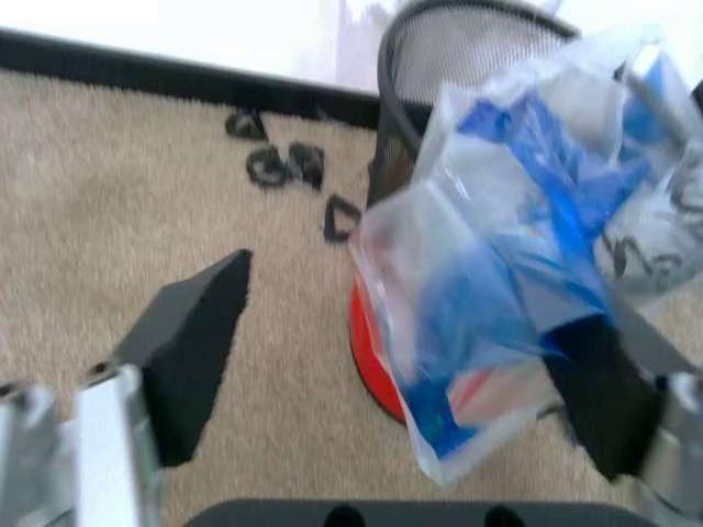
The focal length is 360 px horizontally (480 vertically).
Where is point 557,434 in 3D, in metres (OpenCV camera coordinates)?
(0.250, 0.151, 0.426)

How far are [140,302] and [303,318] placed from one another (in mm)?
184

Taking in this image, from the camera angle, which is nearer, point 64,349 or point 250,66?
point 64,349

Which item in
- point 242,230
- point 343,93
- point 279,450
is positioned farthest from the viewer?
point 343,93

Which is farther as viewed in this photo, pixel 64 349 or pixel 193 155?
pixel 193 155

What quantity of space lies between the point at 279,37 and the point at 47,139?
1.070 feet

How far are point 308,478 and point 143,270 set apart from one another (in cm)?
26.0

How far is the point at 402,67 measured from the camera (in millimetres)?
298

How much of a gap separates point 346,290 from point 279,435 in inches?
6.21

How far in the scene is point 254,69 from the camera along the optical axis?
53.0 cm

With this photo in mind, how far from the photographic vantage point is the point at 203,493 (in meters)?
0.327

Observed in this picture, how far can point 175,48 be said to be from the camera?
1.652ft

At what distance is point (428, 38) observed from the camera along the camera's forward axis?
301mm

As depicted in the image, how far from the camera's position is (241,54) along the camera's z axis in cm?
51.5

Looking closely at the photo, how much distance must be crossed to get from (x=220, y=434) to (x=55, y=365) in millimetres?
172

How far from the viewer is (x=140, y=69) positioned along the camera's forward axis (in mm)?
515

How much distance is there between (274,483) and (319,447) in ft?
0.169

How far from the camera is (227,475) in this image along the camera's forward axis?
13.38 inches

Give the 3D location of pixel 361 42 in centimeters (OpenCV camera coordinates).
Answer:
(1.7, -22.5, 47.4)

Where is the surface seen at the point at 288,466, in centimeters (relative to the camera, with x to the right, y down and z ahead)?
(-6.1, 14.9, 35.5)

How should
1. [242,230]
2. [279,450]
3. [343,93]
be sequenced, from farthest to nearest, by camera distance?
[343,93], [242,230], [279,450]

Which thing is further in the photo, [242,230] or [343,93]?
[343,93]

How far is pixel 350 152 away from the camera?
57.3 centimetres
